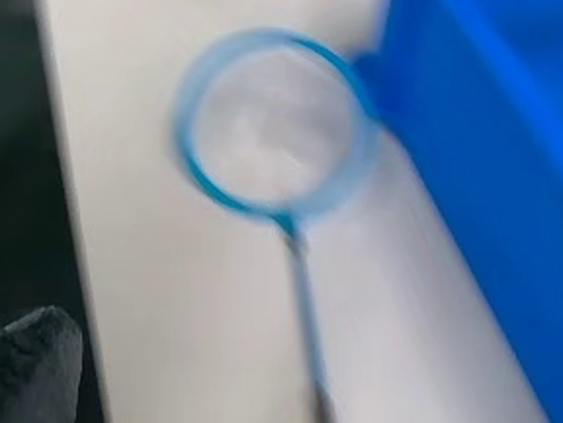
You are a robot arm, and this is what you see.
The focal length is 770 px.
true distance the spot at 278,339 to the spot at 141,145:
0.101 m
range to the spot at 92,204:
0.289 m
direct distance the spot at 491,44–the spot at 331,394:
0.120 m
distant one of the spot at 331,394, the spot at 141,145:
the spot at 141,145
the spot at 350,412 depth:
0.243 m
the spot at 491,44 range from camera:
0.232 m
3D distance between the spot at 350,412 and the spot at 92,204:
0.123 m
the spot at 278,339 depth (from camera):
0.258 m
